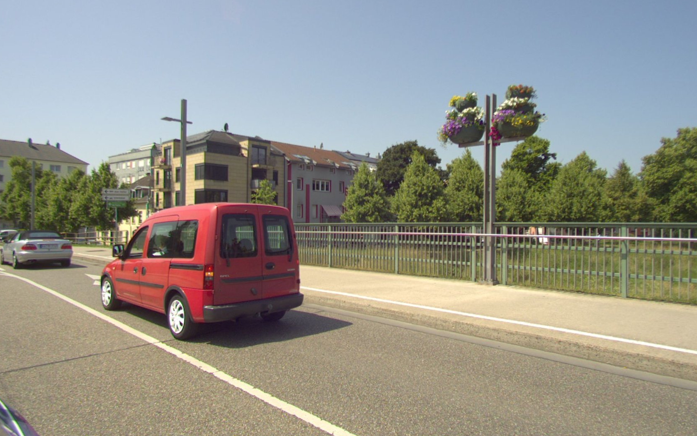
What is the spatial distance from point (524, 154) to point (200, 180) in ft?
147

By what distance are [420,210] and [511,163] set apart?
32225 millimetres

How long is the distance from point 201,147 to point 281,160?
955 cm

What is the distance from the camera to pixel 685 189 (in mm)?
52644

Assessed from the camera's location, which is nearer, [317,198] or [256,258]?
[256,258]

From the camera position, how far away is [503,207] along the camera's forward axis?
3880 cm

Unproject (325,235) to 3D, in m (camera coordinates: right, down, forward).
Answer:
(-0.31, 0.23, 5.49)

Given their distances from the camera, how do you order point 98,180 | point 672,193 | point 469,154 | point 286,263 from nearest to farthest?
1. point 286,263
2. point 98,180
3. point 469,154
4. point 672,193

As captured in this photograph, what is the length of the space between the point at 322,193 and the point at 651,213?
139 feet

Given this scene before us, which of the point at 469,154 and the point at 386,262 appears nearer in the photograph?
the point at 386,262

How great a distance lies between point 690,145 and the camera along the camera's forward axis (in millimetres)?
59268

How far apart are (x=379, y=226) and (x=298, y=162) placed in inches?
1669

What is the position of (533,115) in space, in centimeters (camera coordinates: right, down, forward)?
(360, -194, 816)

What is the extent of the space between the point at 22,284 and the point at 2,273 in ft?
13.6

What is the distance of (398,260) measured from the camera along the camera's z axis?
10.6 metres

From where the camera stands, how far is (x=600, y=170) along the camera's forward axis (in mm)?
62122

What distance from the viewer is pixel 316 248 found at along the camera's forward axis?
550 centimetres

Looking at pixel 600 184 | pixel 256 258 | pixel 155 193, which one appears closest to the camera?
pixel 256 258

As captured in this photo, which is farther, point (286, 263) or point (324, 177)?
point (324, 177)

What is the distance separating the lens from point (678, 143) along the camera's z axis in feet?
198

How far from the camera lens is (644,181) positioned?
56490mm

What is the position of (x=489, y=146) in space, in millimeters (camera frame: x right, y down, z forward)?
(3047, -1495, 9008)

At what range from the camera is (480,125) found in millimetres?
9043
